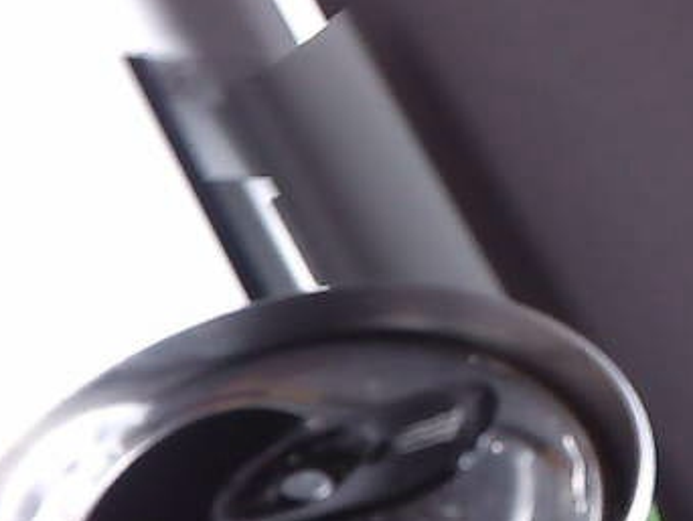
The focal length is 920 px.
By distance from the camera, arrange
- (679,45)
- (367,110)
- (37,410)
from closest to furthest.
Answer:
(37,410) < (679,45) < (367,110)

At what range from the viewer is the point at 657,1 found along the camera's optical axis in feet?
1.291

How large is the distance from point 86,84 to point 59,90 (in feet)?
0.047

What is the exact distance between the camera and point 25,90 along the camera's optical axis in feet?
1.181

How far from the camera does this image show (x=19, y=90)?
358mm

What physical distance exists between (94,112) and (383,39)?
0.163 metres

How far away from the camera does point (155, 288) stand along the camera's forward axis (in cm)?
34.7

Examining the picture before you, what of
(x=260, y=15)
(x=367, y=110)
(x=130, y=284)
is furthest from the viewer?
(x=260, y=15)

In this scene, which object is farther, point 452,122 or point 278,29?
point 278,29

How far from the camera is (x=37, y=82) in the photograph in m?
0.367

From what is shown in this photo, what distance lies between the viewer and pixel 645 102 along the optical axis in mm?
398

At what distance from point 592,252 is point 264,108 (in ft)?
0.574

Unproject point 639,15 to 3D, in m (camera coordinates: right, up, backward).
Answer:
(0.128, 0.108, -0.398)

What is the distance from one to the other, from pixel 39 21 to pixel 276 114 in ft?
0.386

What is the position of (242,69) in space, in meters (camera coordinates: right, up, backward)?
(-0.051, 0.094, -0.473)

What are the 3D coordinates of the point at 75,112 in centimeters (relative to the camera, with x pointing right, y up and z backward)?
(-10.1, 5.6, -37.1)

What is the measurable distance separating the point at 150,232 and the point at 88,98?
0.062 m

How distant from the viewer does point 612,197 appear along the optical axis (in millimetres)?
408

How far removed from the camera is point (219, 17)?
48.6cm

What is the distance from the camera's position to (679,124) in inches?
15.31

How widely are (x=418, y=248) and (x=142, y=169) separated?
0.413 ft

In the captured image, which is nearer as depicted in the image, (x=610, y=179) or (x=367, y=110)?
(x=610, y=179)
